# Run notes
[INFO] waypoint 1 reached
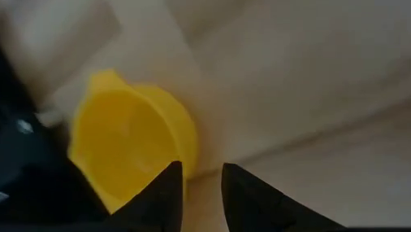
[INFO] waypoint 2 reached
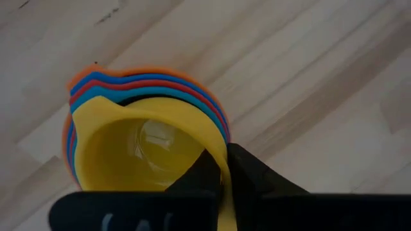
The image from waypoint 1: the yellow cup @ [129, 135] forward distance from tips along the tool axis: 46 mm
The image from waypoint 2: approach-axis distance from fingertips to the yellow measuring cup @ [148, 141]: 18 mm
